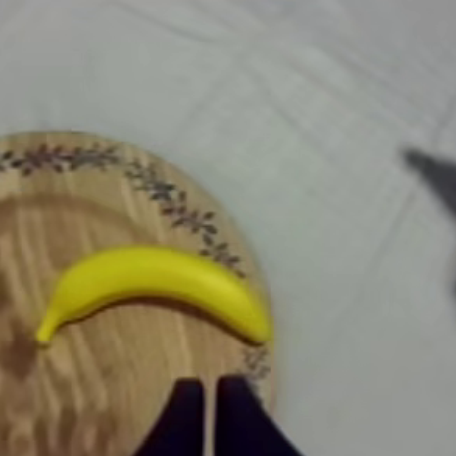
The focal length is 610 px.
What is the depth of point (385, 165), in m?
0.468
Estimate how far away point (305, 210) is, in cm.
45.2
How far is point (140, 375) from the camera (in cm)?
39.8
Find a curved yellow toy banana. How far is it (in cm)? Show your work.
Position in the image: (128, 273)
Endpoints: (53, 294), (256, 294)
Size in the image = 256 - 53 = 203 px
Physical size ≈ 13.5 cm
Depth = focal length · physical size / size in the image = 610 · 13.5 / 203 = 40.6 cm
